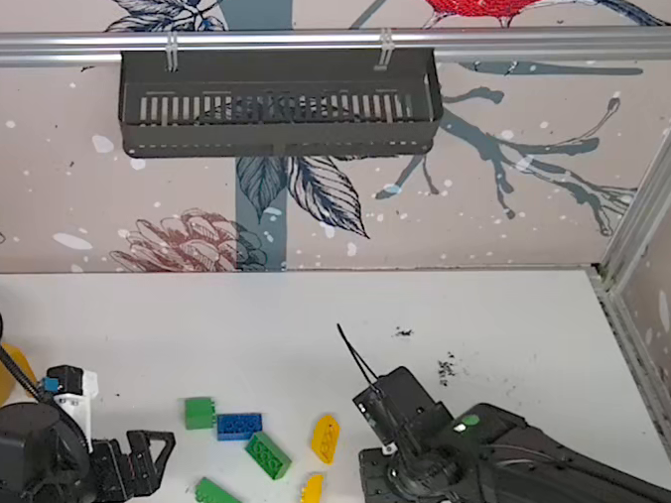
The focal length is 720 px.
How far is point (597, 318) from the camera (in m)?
1.18
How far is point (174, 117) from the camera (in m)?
0.95
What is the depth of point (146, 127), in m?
0.94
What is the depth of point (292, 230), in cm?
121.9
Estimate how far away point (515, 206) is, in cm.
118.5
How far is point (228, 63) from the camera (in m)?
0.94
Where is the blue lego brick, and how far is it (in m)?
(230, 427), 1.015 m
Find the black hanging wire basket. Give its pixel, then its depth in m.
(383, 100), 0.954 m
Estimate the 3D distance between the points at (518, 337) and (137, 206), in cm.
65.0
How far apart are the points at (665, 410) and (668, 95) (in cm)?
46.7
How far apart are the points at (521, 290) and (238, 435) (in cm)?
56.6
